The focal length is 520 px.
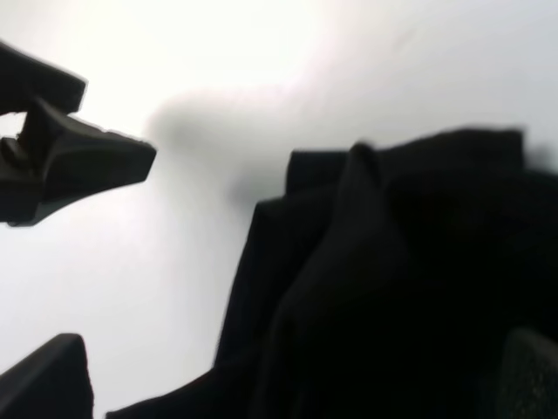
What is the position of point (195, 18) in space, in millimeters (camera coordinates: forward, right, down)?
(324, -50, -119)

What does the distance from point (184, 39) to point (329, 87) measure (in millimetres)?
123

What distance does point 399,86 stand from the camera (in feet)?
0.748

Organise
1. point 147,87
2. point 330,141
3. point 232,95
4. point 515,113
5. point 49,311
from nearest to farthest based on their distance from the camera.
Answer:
1. point 515,113
2. point 330,141
3. point 232,95
4. point 147,87
5. point 49,311

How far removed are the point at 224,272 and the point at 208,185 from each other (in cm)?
5.2

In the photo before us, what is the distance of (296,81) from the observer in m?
0.267

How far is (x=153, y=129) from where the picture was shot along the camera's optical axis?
342 mm

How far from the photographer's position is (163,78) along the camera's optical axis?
34.0cm

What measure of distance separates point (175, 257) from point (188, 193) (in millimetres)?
40

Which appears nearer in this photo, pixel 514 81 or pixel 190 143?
pixel 514 81

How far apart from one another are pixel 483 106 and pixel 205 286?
175 mm

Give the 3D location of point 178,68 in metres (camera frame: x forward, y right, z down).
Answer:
(0.331, -0.062, -0.091)

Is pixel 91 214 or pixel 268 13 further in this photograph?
pixel 91 214

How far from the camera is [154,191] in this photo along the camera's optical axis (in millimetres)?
336

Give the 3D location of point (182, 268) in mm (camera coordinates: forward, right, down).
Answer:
(315, -57, 33)

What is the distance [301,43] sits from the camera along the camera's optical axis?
0.267m

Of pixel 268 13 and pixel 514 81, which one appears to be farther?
pixel 268 13

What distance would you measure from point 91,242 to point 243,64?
0.179 meters

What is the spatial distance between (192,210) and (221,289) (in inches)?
2.05

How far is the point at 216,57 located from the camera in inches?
12.16

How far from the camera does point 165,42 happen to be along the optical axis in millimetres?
343

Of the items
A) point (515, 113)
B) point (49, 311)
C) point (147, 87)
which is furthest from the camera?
point (49, 311)

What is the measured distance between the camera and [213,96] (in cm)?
30.7
